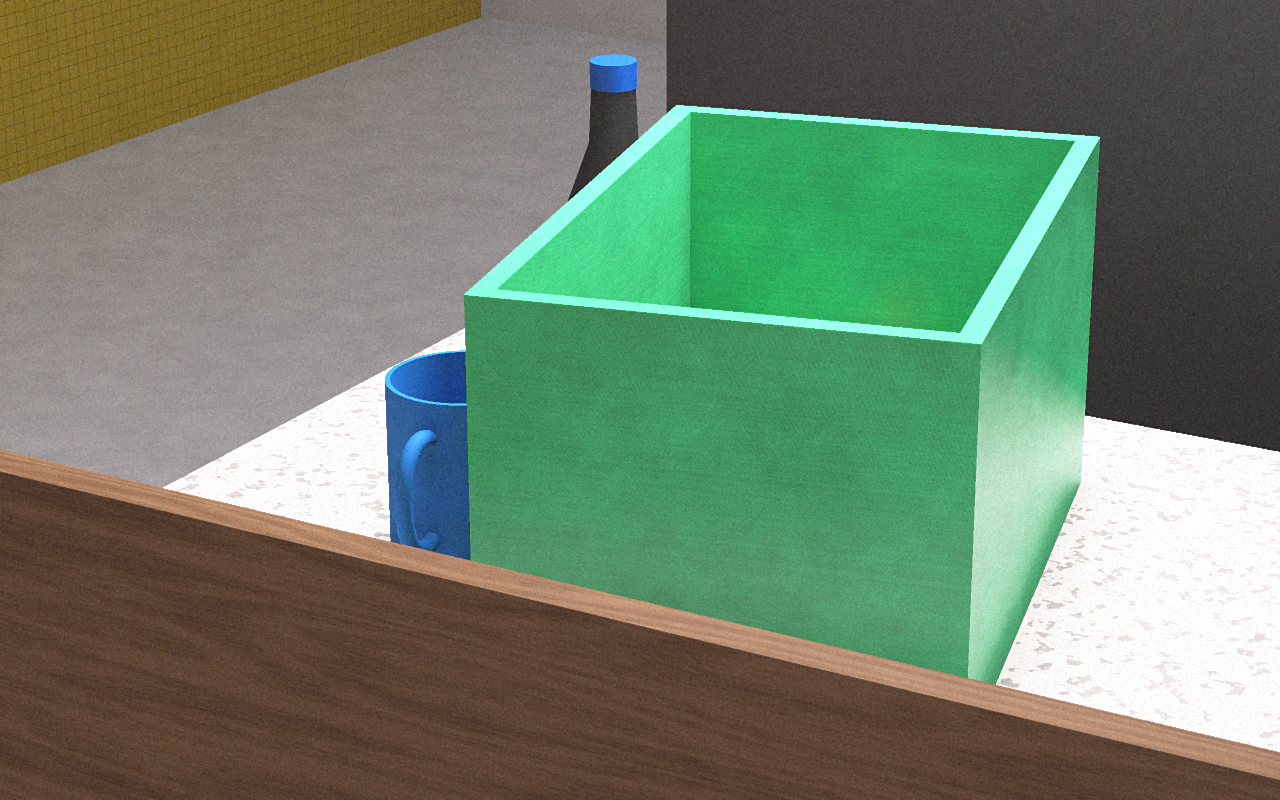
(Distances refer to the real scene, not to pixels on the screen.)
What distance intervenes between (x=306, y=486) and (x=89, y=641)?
1.719 feet

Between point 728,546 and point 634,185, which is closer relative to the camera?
point 728,546

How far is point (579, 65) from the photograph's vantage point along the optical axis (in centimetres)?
552.8

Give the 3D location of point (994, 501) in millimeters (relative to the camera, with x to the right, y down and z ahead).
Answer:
(178, 51, 1463)

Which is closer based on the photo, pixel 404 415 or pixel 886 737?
pixel 886 737

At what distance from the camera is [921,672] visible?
107.7 cm

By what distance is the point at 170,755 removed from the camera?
1266 millimetres

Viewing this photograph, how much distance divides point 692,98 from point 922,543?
0.919m

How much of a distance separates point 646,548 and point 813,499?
0.093 meters

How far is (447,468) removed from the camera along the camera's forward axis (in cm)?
162.5

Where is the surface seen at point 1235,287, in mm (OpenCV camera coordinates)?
(430, -81, 2101)

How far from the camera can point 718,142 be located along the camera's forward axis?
1.772 m

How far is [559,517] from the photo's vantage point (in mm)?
1472

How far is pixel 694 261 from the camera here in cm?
180.4

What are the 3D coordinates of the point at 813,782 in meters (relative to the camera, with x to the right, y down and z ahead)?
(0.065, 0.144, 1.097)

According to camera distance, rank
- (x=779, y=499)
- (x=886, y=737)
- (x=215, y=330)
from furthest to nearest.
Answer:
(x=215, y=330), (x=779, y=499), (x=886, y=737)

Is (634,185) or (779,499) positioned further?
(634,185)

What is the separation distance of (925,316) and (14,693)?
2.221ft

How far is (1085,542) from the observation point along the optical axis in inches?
67.15

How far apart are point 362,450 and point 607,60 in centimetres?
29.2

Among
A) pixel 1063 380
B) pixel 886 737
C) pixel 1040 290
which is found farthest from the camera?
pixel 1063 380

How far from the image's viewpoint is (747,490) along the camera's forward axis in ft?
4.713

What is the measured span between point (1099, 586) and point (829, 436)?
0.301 m
